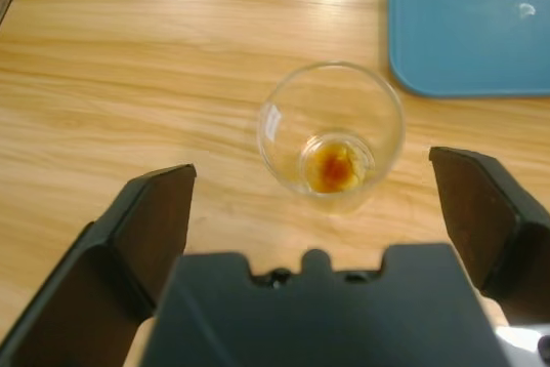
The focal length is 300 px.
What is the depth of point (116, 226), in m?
0.075
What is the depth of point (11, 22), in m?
0.316
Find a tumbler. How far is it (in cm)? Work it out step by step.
Pixel: (332, 136)
Endpoints: (300, 191), (362, 68)
Apparent size = sqrt((362 - 300)^2 + (191 - 68)^2) = 138 px
Real size: about 11.0 cm
Distance from the camera = focal length * real size / apparent size = 300 * 11.0 / 138 = 23.9 cm
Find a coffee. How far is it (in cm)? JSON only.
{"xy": [334, 163], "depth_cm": 23.2}
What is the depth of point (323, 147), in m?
0.237
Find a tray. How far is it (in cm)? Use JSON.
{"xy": [501, 8], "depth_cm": 23.8}
